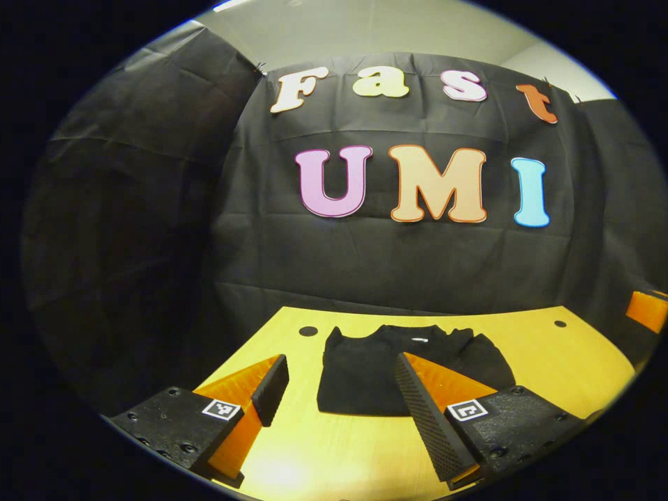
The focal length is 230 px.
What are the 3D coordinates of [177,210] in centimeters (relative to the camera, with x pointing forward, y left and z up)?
(58.4, 51.9, 15.0)

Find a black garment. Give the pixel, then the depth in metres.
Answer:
[366, 365], 0.380 metres

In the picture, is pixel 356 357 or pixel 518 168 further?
pixel 518 168

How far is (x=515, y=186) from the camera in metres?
0.529

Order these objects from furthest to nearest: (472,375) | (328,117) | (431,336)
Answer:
(328,117), (431,336), (472,375)

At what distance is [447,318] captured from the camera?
0.575 metres

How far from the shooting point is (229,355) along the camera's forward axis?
882 millimetres

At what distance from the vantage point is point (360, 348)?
432mm

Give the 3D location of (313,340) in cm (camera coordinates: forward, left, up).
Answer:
(48.9, 5.2, -24.6)

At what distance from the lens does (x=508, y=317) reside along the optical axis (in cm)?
51.2

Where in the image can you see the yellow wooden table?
(548, 355)

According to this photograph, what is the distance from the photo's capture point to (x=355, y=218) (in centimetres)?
74.9

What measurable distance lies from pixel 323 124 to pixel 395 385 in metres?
0.937

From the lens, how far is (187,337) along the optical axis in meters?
0.634

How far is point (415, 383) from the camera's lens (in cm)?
9.2

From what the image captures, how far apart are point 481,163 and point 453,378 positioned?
2.486 ft

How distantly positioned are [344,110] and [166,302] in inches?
39.14

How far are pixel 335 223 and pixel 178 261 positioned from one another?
0.582 m

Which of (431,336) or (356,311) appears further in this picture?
(356,311)
